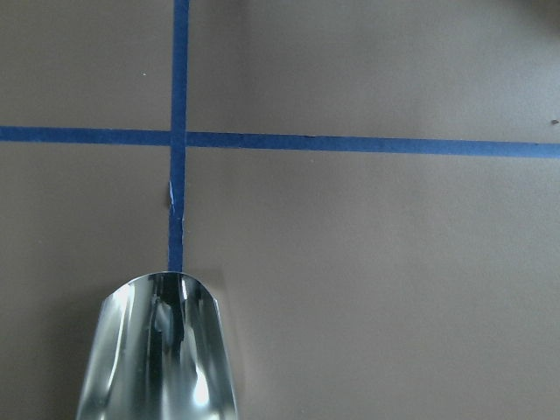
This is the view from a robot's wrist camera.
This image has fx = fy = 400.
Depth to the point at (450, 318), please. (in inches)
approx. 11.3 in
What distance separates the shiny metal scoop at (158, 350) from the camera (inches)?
approx. 10.0 in
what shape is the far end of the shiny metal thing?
rounded
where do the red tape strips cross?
tape's blue, not red; crosses upper left
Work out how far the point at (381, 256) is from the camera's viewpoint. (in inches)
approx. 11.1 in
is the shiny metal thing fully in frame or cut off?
cut off at the bottom edge
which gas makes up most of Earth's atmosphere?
nitrogen
